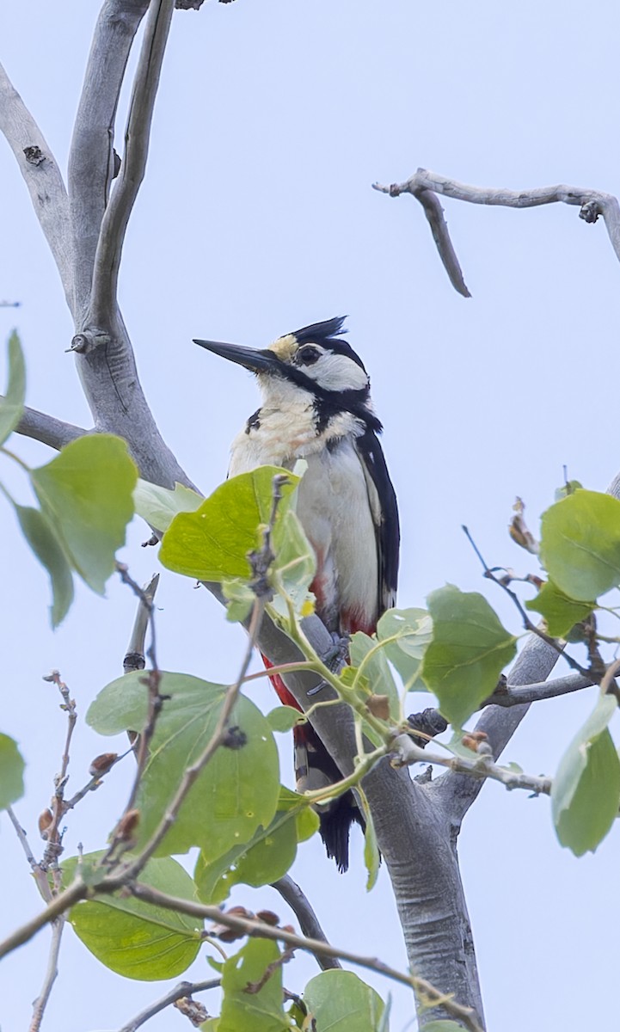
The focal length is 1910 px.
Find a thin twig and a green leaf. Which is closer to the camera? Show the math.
Thin twig: at (205, 754), depth: about 69.5 cm
Green leaf: at (180, 747), depth: about 80.0 cm
Depths: 69.5 < 80.0
Closer: thin twig
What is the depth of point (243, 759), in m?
0.803
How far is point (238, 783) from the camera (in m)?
0.805
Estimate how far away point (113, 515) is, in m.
0.712
